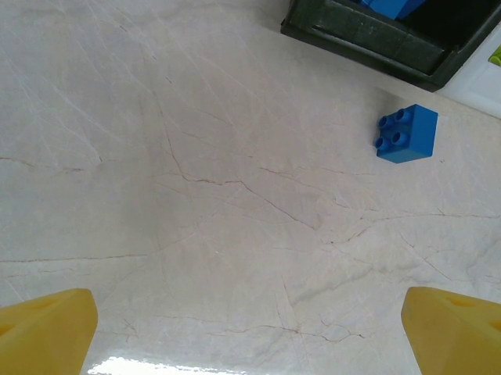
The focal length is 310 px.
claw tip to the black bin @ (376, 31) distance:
6.9 inches
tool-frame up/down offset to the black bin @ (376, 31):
up: 3.0 inches
